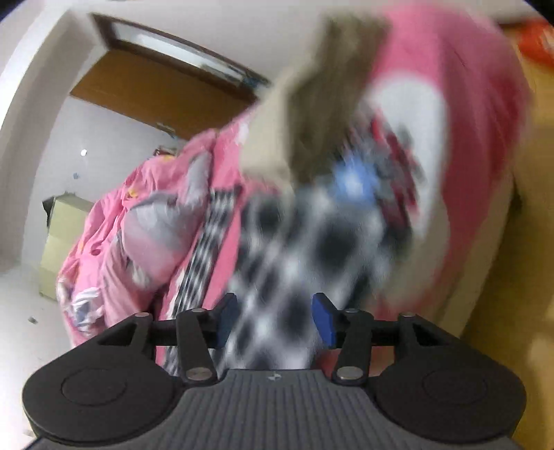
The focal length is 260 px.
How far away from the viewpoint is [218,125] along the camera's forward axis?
2.252 meters

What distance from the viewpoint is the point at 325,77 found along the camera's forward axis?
193 mm

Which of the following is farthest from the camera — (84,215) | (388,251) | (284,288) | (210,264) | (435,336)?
(84,215)

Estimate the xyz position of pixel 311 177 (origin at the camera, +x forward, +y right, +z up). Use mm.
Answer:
(226, 31, 54)

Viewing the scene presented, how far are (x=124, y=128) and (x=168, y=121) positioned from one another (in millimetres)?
509

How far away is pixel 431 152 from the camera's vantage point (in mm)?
155

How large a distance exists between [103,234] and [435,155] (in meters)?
1.204

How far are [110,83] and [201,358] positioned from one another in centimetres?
265.3

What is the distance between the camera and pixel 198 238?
659mm

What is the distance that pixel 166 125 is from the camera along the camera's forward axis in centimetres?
199.1

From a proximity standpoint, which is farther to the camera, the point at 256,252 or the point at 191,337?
the point at 256,252

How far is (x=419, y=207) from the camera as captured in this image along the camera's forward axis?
0.527 ft

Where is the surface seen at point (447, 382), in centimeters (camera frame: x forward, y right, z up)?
(4.4, 4.0, -3.4)

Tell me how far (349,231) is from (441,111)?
12.1cm

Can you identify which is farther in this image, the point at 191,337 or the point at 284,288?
the point at 284,288

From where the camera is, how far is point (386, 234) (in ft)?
0.550

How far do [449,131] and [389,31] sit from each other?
139 millimetres

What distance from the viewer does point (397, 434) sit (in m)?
0.034

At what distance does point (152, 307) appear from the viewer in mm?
918

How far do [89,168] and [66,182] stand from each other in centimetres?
31.0

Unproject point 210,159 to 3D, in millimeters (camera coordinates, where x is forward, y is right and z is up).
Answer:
(919, -250, 296)

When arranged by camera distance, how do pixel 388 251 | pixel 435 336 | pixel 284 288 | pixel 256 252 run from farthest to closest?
1. pixel 256 252
2. pixel 284 288
3. pixel 388 251
4. pixel 435 336

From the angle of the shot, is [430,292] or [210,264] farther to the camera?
[210,264]
